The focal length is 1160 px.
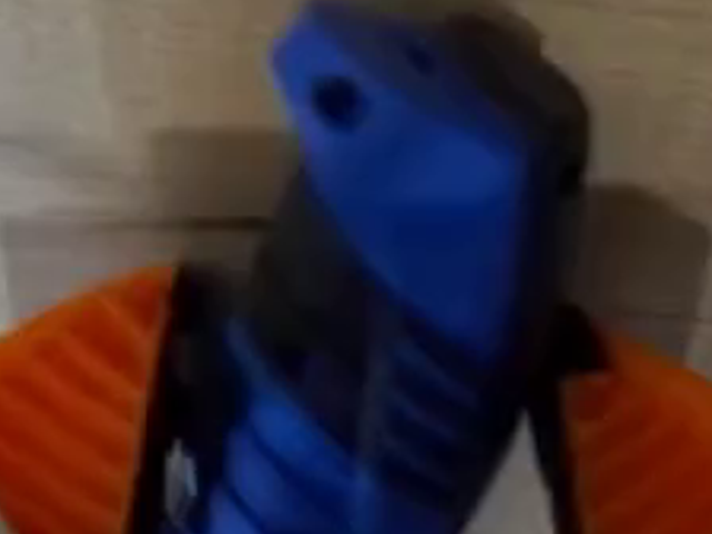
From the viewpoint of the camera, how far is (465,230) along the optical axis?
0.166m

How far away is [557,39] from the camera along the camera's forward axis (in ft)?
0.563

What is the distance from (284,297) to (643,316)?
2.63 inches

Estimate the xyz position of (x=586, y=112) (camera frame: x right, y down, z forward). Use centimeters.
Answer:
(3.5, -2.3, 17.6)

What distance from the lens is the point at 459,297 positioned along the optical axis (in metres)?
0.167

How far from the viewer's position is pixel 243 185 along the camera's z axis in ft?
0.612

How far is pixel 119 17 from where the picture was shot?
17.0cm

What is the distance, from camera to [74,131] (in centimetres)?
18.1

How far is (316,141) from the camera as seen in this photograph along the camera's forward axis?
166 mm

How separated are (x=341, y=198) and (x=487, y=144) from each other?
0.073 feet

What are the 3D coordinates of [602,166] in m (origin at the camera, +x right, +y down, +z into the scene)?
(0.039, -0.016, 0.184)

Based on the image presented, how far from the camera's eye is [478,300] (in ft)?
0.549

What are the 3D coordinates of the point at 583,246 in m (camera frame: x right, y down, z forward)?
(0.037, -0.003, 0.193)

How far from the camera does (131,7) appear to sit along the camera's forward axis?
16.9cm
